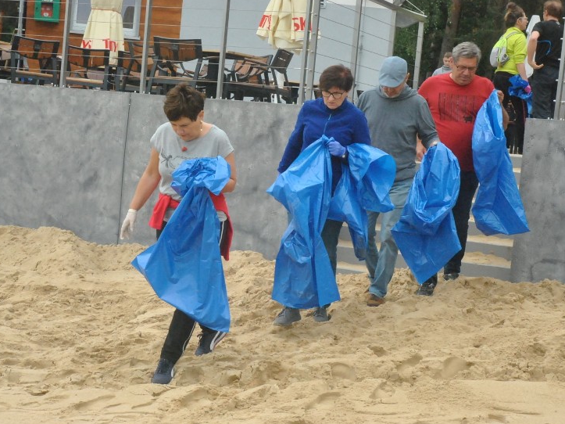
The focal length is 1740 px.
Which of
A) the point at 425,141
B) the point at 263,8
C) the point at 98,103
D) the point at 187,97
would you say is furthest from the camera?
the point at 263,8

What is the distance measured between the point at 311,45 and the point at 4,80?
669 cm

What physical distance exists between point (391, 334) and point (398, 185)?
1.61 m

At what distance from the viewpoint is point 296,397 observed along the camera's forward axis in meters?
8.91

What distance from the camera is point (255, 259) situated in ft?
50.8

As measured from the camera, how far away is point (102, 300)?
14.0 m

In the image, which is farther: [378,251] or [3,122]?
[3,122]

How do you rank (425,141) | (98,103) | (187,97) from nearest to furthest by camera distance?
1. (187,97)
2. (425,141)
3. (98,103)

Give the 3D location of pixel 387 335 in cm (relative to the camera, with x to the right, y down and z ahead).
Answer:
(68, 79, 1117)

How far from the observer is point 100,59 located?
69.2ft

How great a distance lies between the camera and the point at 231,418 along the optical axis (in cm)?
841

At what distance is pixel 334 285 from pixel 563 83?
12.6 feet

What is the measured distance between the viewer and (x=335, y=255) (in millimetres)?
11689

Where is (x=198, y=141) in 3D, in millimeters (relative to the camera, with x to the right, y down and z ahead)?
(-483, -401, 9959)

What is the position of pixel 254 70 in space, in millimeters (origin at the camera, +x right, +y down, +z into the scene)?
(-324, -1632, 20015)

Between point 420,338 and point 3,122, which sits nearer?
point 420,338

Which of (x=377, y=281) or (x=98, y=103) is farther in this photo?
(x=98, y=103)

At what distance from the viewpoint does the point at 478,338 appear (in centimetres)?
1084

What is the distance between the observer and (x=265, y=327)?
11773mm

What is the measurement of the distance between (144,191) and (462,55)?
10.6 feet

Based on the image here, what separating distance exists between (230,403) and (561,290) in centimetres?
485

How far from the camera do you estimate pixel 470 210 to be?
13.5 meters

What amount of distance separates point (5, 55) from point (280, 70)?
19.2ft
